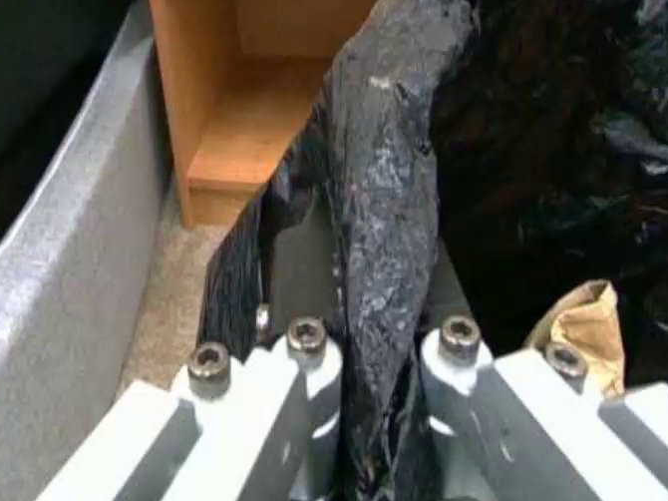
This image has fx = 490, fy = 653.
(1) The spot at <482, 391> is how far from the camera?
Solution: 8.8cm
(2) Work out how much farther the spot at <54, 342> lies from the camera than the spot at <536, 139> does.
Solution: 17.5cm
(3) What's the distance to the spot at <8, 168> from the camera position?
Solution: 39.2cm
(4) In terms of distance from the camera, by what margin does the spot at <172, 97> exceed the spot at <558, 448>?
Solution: 49.7cm
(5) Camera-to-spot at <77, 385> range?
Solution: 42.0cm
